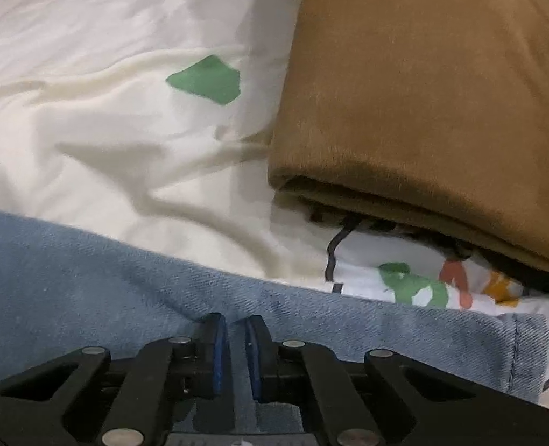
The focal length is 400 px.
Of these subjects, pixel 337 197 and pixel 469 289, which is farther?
pixel 469 289

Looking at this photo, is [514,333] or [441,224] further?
[441,224]

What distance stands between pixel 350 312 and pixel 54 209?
0.141 m

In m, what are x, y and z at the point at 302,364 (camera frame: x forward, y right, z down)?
(0.091, 0.007, 0.033)

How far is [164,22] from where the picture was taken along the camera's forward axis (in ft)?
0.899

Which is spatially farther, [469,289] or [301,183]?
[469,289]

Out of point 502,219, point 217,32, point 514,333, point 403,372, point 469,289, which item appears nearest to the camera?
point 403,372

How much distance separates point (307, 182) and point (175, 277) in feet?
0.210

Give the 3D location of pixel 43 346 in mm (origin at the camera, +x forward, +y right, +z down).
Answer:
(127, -85, 46)

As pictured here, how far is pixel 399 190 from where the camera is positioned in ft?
0.499

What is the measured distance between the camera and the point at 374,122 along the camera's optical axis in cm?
15.3

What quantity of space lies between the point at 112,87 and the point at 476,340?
23.5cm

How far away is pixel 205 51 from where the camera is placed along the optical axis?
0.252 meters

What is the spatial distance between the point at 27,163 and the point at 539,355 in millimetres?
253

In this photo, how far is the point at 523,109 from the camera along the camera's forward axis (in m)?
0.171

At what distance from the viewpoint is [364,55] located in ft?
0.529

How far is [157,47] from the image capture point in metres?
0.254

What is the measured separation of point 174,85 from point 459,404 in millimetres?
225

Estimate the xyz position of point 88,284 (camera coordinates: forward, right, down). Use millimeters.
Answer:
(142, -72, 24)

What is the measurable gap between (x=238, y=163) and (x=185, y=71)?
0.091 meters

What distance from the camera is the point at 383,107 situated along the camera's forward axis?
15.5cm

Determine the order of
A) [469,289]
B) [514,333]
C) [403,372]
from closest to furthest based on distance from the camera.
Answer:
[403,372], [514,333], [469,289]

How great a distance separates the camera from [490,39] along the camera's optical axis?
0.579 feet
